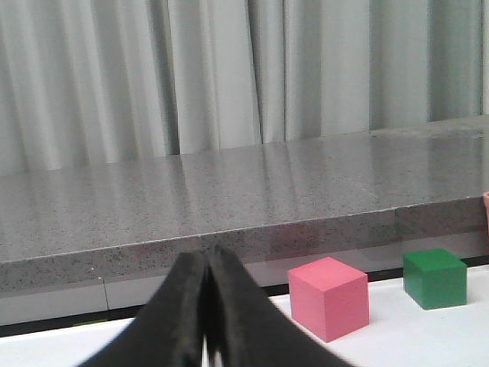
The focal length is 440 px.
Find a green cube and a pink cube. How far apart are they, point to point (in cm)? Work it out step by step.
Green cube: pixel (434, 274), depth ≈ 49.1 cm
Pink cube: pixel (328, 289), depth ≈ 45.5 cm
Difference across the image ≈ 12.7 cm
Depth difference = 49.1 - 45.5 = 3.6 cm
Distance = √(difference across the image² + depth difference²) = √(12.7² + 3.6²) = 13.2 cm
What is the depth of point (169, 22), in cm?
112.2
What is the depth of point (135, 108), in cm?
118.8
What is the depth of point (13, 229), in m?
0.678
